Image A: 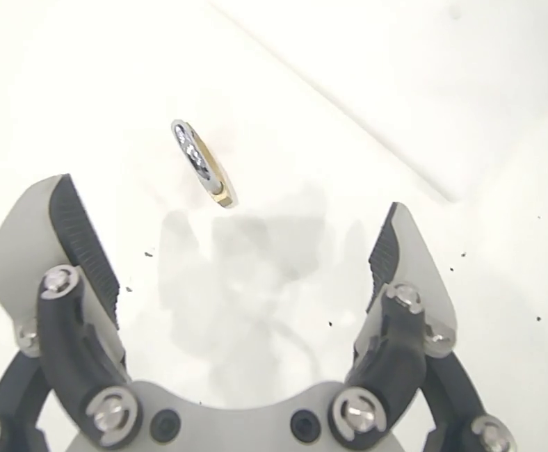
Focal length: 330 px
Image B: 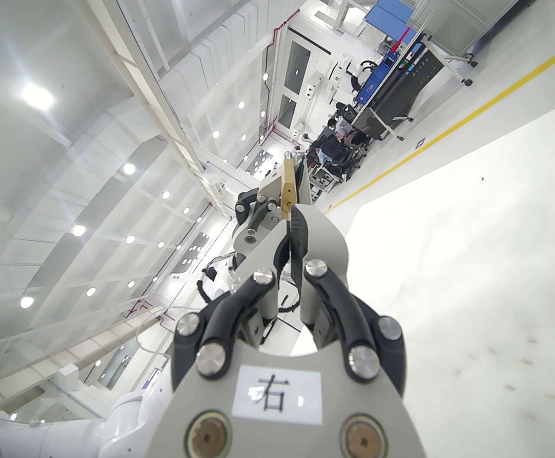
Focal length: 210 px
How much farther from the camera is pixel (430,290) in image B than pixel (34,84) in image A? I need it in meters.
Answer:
0.098
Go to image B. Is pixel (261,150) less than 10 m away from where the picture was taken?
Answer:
Yep
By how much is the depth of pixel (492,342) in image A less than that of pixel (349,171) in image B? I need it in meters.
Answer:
4.893
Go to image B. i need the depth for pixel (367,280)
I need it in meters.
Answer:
0.460
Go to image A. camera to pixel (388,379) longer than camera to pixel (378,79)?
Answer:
Nope
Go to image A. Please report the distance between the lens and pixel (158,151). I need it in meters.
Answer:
0.195
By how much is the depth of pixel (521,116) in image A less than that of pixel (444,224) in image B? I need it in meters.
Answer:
0.127
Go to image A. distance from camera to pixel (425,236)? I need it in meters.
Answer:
0.203
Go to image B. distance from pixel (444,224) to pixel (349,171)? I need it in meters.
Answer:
5.140
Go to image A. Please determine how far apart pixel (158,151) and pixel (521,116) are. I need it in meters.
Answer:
0.222
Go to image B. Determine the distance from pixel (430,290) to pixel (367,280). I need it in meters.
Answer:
0.177
